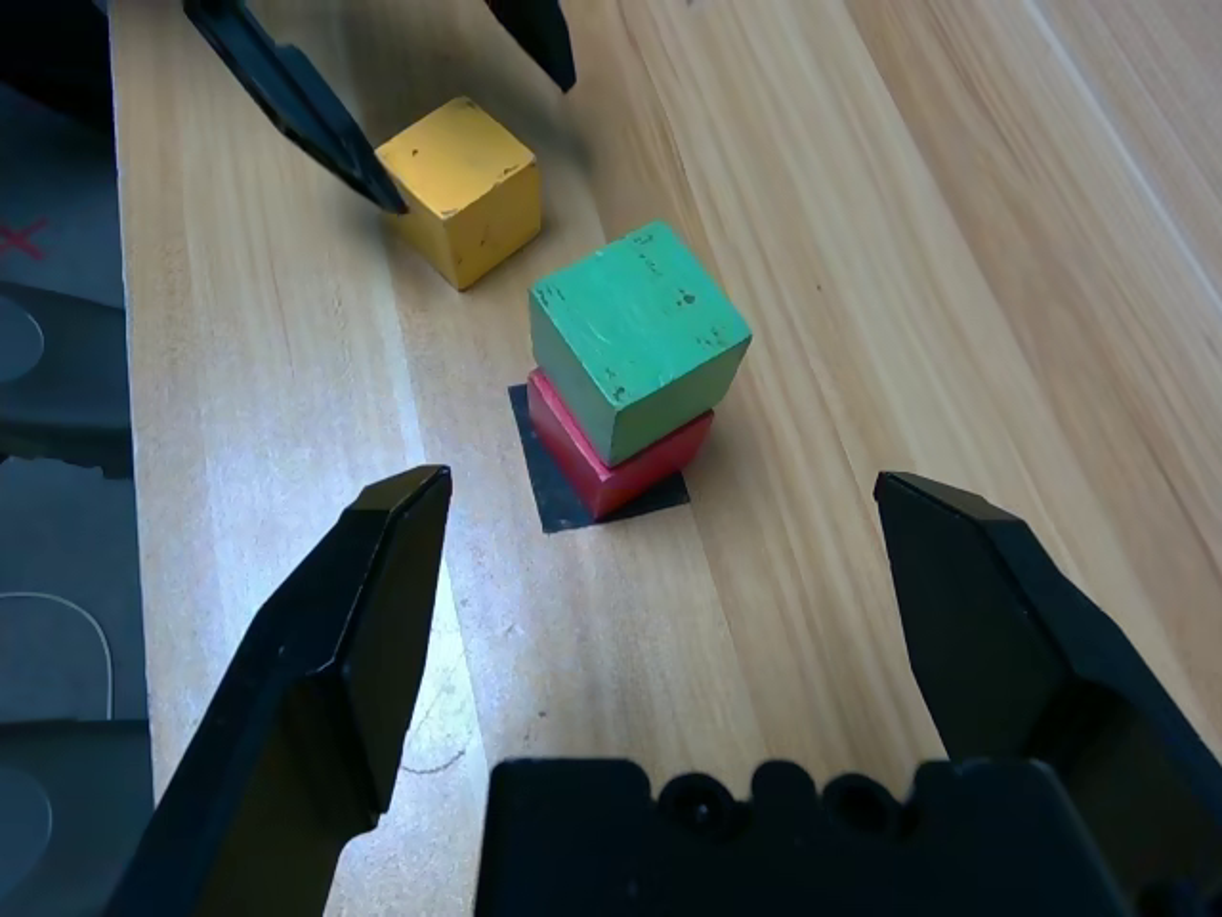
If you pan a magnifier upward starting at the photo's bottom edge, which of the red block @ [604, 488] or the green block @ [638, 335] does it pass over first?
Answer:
The red block.
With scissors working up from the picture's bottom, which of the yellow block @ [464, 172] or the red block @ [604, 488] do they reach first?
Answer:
The red block.
